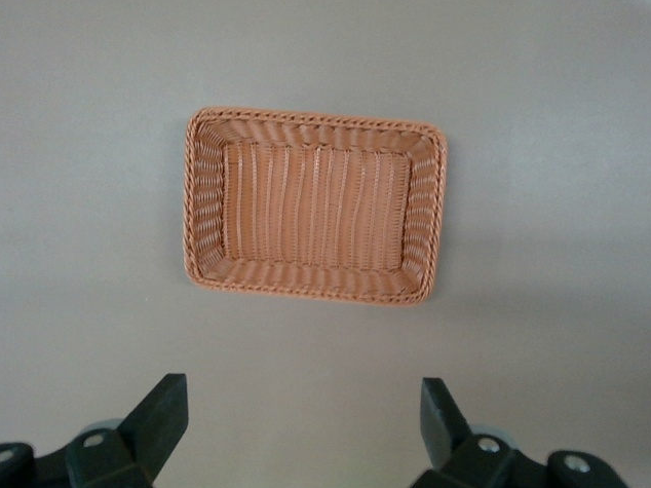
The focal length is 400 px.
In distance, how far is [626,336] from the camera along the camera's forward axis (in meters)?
0.601

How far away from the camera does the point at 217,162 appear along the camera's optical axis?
22.85 inches

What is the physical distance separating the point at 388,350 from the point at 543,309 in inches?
9.66

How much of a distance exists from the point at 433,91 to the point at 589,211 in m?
0.290

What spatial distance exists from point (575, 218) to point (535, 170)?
0.312 ft

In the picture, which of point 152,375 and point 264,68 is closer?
point 264,68

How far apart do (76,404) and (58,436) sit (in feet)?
0.222

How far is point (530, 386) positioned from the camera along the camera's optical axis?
61.7cm

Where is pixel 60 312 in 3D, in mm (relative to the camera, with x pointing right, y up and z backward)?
(-422, -109, -631)

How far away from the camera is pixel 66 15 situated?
0.572m

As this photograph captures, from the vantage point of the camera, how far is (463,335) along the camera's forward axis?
24.05 inches

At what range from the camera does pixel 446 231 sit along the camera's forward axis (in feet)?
1.942

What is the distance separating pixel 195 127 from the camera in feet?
1.727

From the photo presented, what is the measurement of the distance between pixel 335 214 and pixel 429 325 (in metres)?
0.225

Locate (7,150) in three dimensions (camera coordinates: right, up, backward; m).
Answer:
(-0.477, 0.140, -0.600)

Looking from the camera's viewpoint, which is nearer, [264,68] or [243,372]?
[264,68]

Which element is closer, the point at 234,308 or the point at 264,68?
the point at 264,68

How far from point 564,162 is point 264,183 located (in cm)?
43.9

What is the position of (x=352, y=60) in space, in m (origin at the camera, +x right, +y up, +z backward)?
(0.039, 0.261, -0.565)

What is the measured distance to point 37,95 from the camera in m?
0.588

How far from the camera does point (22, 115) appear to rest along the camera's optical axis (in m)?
0.593
